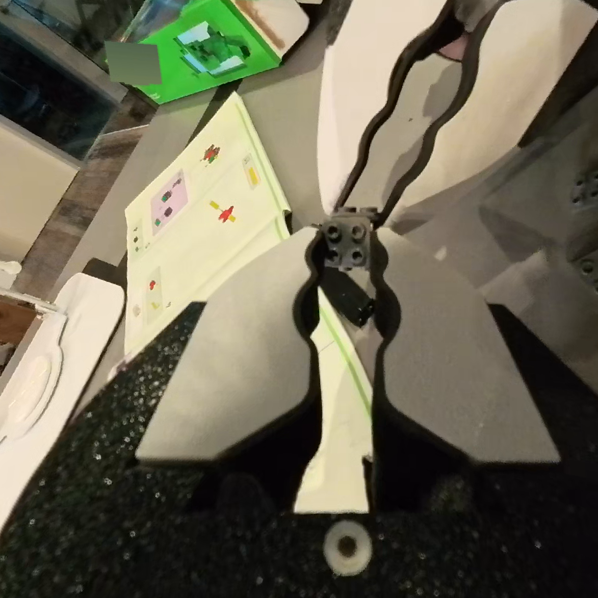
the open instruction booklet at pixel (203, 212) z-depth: 33.8 centimeters
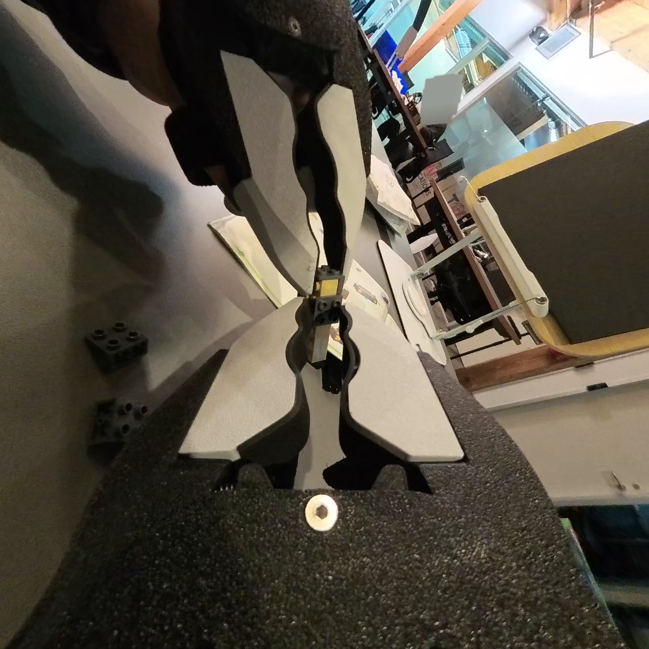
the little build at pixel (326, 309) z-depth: 13.2 centimeters
